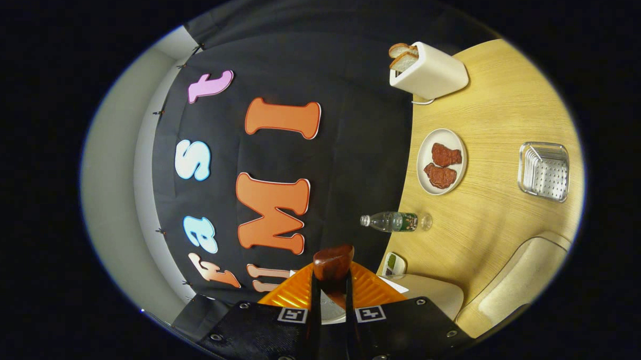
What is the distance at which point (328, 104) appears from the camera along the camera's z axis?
61.4 centimetres

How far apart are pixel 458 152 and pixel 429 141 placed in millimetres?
138

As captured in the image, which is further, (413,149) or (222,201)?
(222,201)

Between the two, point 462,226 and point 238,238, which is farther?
point 238,238

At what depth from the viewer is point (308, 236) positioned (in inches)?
27.18

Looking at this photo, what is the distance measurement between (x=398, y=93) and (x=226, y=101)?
754 millimetres

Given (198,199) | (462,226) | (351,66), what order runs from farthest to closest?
(198,199)
(351,66)
(462,226)

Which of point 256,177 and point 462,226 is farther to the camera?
point 256,177

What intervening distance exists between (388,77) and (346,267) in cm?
82.1

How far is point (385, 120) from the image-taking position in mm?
630

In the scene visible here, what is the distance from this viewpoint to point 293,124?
2.048 feet

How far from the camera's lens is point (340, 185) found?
66.8 cm

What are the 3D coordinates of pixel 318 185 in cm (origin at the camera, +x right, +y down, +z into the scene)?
(-0.9, 2.5, 66.6)

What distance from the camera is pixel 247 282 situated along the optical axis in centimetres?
73.4

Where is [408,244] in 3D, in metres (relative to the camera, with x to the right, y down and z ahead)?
(0.333, 0.275, 0.539)

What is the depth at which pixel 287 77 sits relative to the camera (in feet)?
1.911

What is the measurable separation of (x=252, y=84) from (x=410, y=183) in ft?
2.663

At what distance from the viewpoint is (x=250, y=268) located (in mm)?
716

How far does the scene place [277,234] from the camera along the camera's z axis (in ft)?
2.233

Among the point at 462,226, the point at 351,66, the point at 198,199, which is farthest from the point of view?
the point at 198,199

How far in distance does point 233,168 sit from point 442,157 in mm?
756

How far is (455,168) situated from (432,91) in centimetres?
24.9

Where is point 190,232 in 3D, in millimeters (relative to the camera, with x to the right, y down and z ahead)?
(-715, 311, 687)
